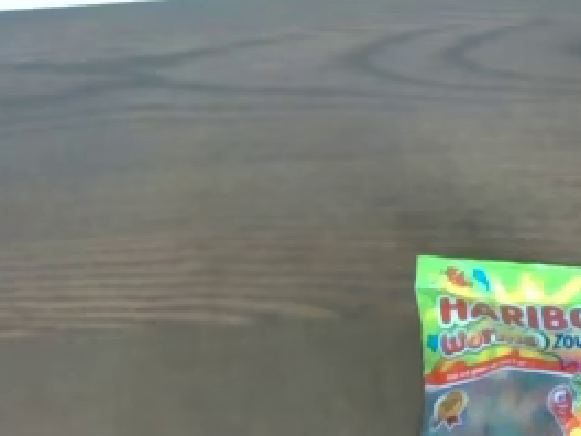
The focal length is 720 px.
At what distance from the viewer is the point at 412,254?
521 mm

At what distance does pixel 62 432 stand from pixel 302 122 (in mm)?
298

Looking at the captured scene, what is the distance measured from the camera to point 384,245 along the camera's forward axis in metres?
0.530

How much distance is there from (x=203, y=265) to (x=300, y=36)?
0.246 metres

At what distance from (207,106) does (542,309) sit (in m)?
0.343

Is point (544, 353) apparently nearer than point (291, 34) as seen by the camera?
Yes

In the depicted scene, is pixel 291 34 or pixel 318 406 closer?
pixel 318 406

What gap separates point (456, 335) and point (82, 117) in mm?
394

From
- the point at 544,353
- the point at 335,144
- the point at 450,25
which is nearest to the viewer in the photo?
the point at 544,353

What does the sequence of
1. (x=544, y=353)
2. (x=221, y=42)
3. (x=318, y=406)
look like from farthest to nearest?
(x=221, y=42) > (x=318, y=406) > (x=544, y=353)

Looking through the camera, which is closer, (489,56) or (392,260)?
(392,260)

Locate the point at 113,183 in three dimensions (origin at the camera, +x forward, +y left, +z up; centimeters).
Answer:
(62.3, 13.7, 2.6)

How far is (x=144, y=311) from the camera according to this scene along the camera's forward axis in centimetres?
54.6

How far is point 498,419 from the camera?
1.317ft

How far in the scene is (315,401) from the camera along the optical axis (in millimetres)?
473

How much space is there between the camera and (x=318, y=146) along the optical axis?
59.9cm

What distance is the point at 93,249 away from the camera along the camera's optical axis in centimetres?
58.8

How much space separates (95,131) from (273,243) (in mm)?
206

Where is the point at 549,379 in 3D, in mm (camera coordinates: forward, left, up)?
(405, -155, -97)

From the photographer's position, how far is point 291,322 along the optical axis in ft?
1.678

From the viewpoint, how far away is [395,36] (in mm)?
655

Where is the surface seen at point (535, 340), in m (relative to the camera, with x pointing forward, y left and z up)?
(0.428, -0.154, -0.076)

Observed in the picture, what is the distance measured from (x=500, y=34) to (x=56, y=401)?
0.463 meters
